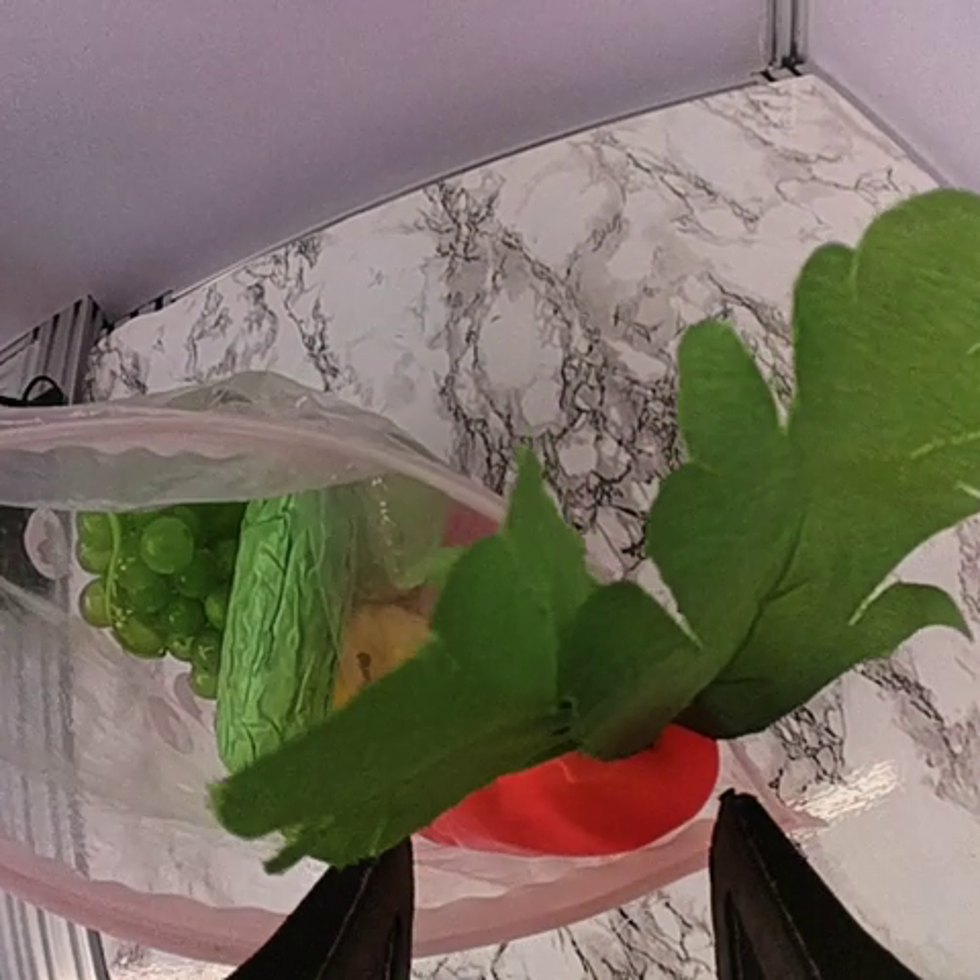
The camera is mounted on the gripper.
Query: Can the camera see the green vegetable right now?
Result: Yes
